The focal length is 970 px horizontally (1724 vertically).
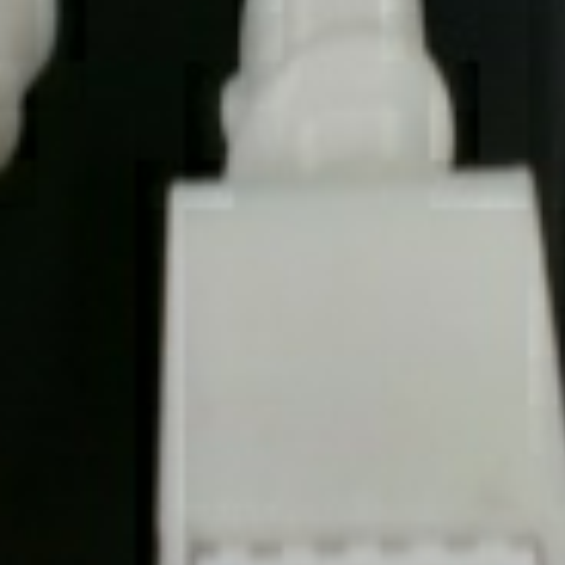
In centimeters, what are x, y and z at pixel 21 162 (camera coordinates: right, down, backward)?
(-3.0, -0.8, -11.3)

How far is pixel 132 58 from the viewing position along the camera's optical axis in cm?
12.3

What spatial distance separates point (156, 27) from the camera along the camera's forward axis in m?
0.126

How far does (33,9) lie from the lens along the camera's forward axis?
0.312 ft

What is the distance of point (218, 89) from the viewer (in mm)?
125

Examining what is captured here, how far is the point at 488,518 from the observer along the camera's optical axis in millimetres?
63

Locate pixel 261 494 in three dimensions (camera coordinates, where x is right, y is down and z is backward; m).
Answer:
(-0.001, 0.008, -0.064)

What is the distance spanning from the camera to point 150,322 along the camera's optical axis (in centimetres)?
11.1

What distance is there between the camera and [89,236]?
0.369 ft

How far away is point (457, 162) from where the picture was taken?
0.131 meters

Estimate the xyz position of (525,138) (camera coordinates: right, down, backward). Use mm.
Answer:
(34, -11, -136)

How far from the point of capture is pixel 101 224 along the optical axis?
0.113 meters
